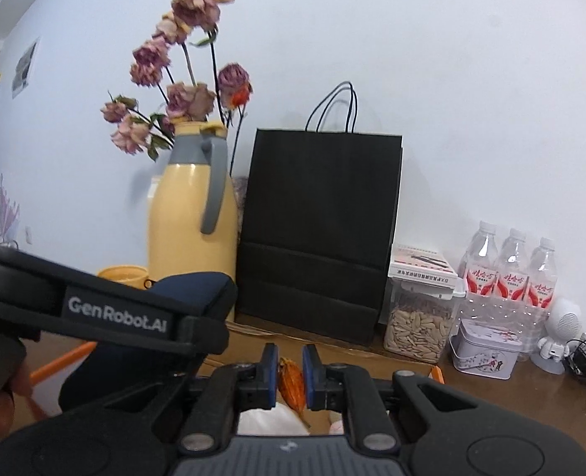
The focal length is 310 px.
closer to camera: the point at (49, 296) or the point at (61, 442)? -> the point at (61, 442)
Which one is farther, camera-wise: the point at (230, 418) or the point at (415, 286)? -> the point at (415, 286)
What's the distance to the point at (518, 189) from the camera position? Give it in centimetres. Roughly is fine. -> 45 cm
Give the depth of the point at (492, 261) relative to the camera. Give it in centimetres. Roughly is fine. -> 46 cm
Give the depth of the point at (455, 80) relative to the camera. Give it in centimetres. Roughly is fine. -> 47 cm
Distance between the point at (415, 286) and the point at (455, 80) please
Give it in centimetres. Roughly is fine. -> 40 cm
Taking depth into account, what's the distance between the point at (61, 442) and the point at (230, 418)? Give it in centimetres. Roughly is fine. -> 4 cm
